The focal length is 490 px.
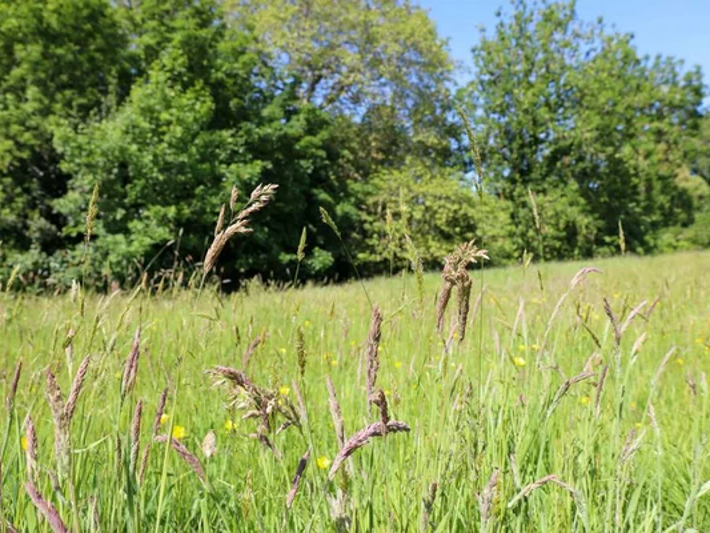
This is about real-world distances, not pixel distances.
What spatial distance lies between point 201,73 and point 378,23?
278 inches

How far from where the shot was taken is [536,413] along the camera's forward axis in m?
1.46

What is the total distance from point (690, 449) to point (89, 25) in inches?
599

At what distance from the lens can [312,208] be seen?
16.6 metres

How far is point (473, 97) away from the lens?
2021cm

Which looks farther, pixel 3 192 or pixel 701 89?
pixel 701 89

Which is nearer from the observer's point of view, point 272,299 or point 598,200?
point 272,299

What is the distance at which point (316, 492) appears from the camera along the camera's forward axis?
107cm

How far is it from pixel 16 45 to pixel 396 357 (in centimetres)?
1398

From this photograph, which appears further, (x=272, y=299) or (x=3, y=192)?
(x=3, y=192)

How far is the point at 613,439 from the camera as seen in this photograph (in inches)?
45.7

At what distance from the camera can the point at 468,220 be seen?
16.9 m

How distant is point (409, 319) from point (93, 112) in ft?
42.8

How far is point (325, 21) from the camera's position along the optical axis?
17083mm

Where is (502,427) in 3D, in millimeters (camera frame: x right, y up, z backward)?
(415, -451, -1370)

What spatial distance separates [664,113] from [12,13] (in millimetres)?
24070

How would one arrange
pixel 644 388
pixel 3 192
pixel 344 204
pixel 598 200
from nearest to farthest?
pixel 644 388 → pixel 3 192 → pixel 344 204 → pixel 598 200

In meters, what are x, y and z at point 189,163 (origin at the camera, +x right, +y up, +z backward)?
(-4.11, 2.57, -12.27)

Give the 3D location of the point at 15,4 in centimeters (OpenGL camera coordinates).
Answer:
(-837, 645, -1224)

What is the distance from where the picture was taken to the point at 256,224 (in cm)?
1448

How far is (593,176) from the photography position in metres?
20.4

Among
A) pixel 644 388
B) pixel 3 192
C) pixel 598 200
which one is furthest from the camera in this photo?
pixel 598 200

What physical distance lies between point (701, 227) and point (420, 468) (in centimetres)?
2915
